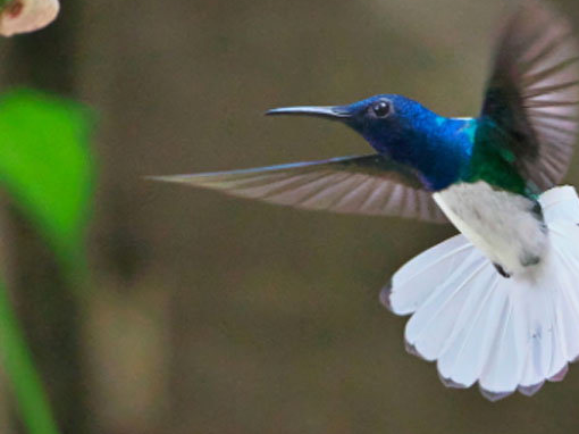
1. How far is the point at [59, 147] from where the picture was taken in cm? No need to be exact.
43cm
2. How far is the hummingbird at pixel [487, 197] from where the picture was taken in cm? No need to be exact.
32cm
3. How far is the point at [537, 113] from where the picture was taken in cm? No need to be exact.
31cm
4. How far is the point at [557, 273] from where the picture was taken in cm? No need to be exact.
33cm
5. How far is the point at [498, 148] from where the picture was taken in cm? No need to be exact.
32cm
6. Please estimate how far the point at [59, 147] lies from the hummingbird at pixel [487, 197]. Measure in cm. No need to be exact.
16cm
